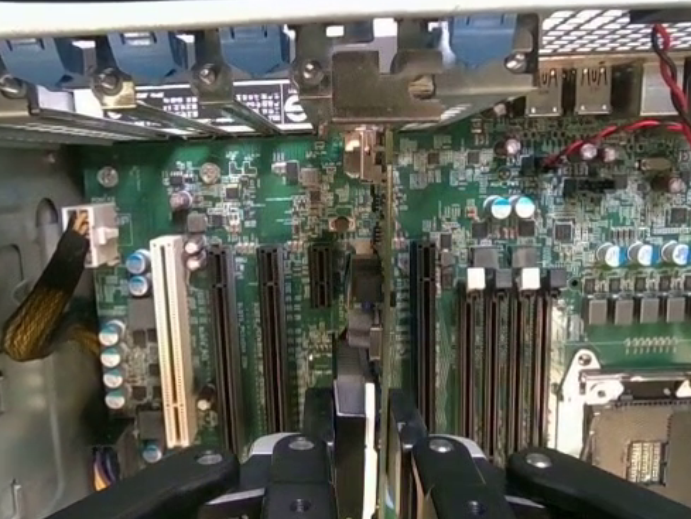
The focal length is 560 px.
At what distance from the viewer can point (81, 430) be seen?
227 mm

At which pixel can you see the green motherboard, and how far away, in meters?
[527,222], 0.226 meters

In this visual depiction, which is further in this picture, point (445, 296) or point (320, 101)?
point (445, 296)

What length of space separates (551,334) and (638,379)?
0.037 metres

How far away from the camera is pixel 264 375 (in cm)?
22.8

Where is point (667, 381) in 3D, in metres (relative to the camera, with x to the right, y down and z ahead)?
(0.134, 0.051, 0.237)

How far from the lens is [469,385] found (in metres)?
0.234

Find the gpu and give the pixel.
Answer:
(355, 337)

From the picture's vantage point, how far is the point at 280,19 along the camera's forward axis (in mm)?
68

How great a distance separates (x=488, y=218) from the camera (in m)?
0.226

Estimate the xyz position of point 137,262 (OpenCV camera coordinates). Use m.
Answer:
(-0.083, 0.001, 0.218)

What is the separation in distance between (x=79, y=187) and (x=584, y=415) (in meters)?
0.234

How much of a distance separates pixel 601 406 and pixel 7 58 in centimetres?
23.9

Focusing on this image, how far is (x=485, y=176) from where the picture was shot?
8.79 inches

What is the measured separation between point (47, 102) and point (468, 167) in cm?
15.6

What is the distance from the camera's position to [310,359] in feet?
0.764

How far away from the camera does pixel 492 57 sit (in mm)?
103

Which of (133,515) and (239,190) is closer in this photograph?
(133,515)

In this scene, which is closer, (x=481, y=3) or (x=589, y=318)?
(x=481, y=3)
